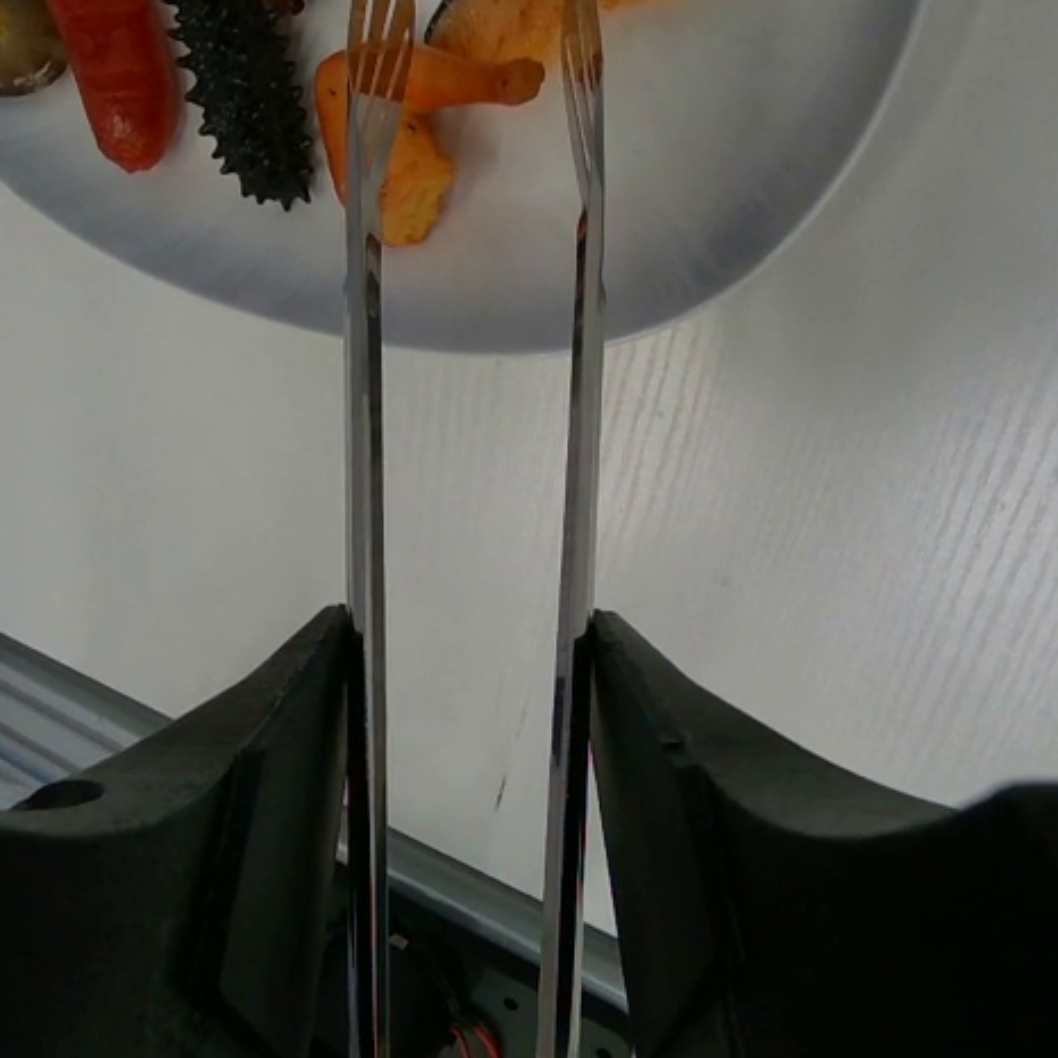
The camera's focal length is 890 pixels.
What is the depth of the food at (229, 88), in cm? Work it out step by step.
Real size ≈ 3.2 cm
Edges: (187, 99), (293, 73)
Size in pixels = √((293 − 187)² + (99 − 73)²) = 109 px
Depth = focal length × real size ÷ size in pixels = 890 × 3.2 ÷ 109 = 26.1 cm
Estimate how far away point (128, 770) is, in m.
0.082
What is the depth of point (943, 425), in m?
0.223
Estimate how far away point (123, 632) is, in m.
0.392
